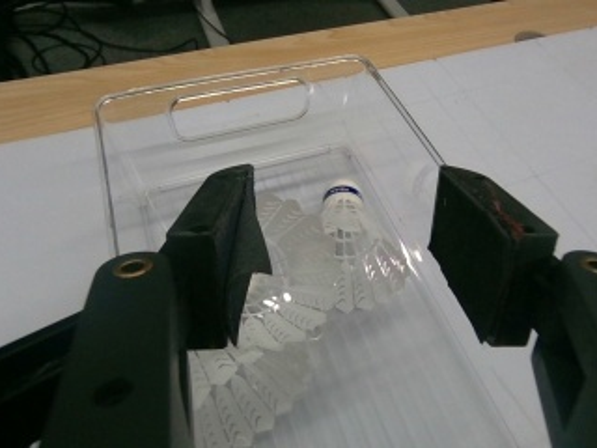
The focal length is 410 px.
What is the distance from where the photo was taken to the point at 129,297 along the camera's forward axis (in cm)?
6.8

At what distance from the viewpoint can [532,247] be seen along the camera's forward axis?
0.08 m

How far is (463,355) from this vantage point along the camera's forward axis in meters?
0.22

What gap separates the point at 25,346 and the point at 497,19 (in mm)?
521

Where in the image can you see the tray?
(237,92)

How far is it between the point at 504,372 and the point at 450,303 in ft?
0.15

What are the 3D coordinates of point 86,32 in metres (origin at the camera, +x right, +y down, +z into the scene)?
(-0.755, -0.685, 1.494)

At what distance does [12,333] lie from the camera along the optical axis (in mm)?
224

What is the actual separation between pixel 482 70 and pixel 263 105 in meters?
0.21

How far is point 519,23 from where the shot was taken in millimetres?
436

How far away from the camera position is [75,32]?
59.06 inches

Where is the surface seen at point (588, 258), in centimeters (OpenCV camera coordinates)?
(5.5, 0.7, 7.3)

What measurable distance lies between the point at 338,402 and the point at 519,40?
42.0 centimetres

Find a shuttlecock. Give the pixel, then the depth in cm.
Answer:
[344, 211], 23.5 cm

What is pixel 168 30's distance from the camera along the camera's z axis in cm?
152.4

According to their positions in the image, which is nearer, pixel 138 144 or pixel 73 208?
pixel 73 208

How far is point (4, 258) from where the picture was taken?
9.75 inches

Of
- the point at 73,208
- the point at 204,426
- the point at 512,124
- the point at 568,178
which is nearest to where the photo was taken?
the point at 204,426

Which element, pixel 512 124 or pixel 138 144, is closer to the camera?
pixel 138 144
